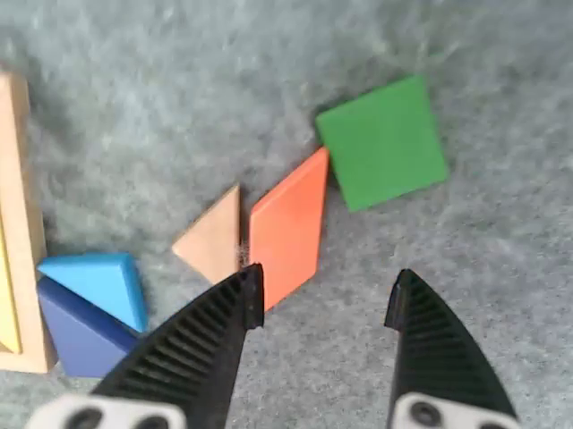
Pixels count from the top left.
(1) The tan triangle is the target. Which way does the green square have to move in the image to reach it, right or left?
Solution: Left.
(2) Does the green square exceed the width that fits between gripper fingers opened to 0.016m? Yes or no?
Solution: Yes.
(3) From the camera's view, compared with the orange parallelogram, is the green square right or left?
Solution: Right.
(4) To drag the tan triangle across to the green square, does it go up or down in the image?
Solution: Up.
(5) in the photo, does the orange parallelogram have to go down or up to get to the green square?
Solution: Up.
